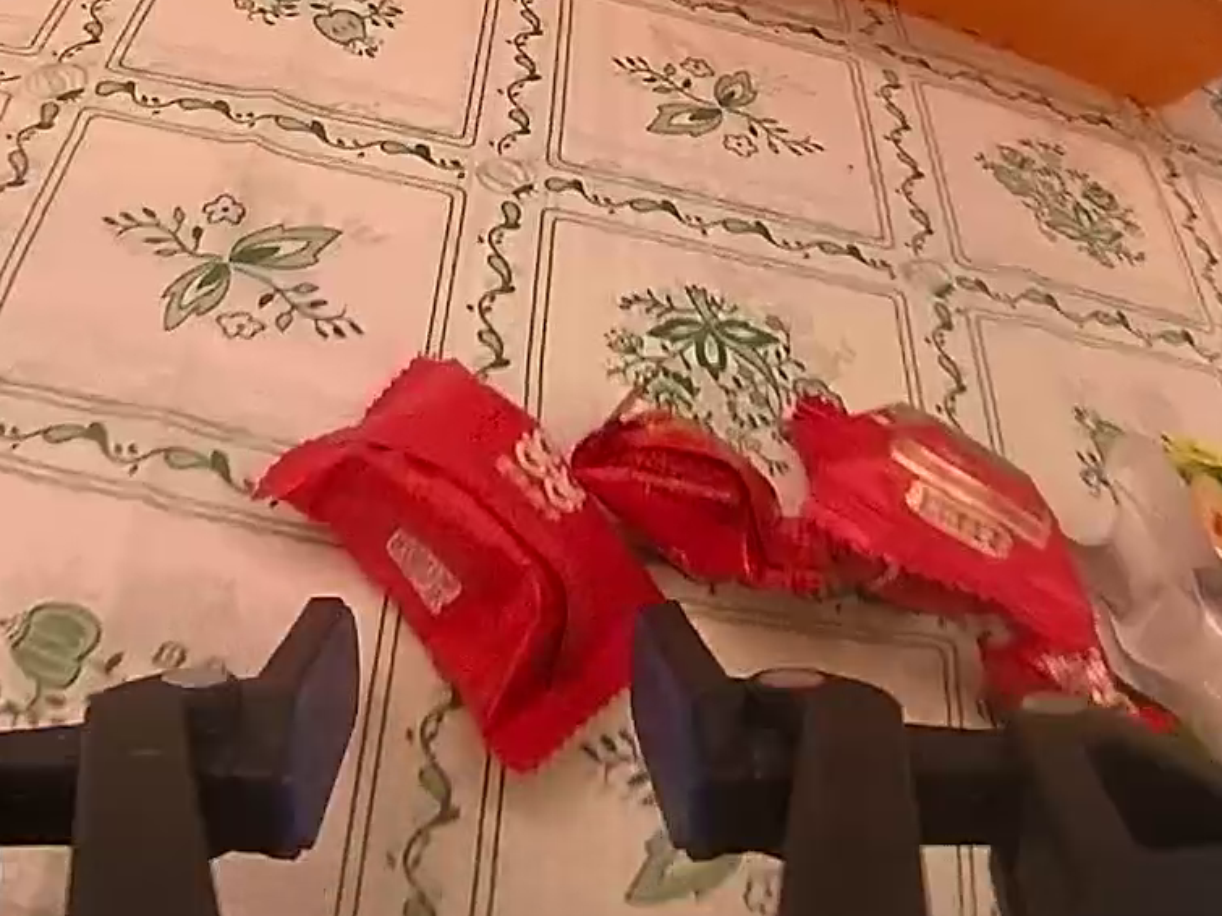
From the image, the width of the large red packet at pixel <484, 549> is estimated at 3.5 centimetres.
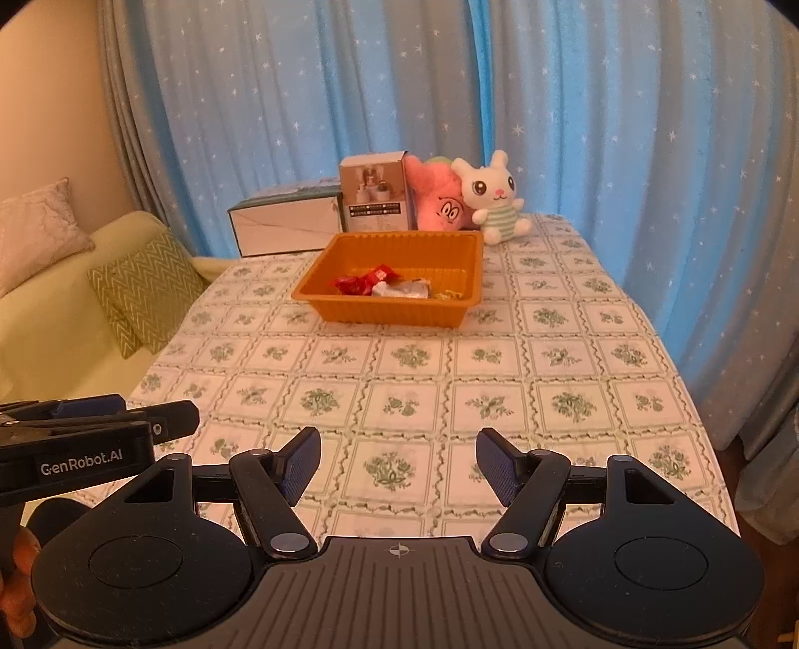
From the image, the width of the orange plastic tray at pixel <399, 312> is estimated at 27.7 centimetres.
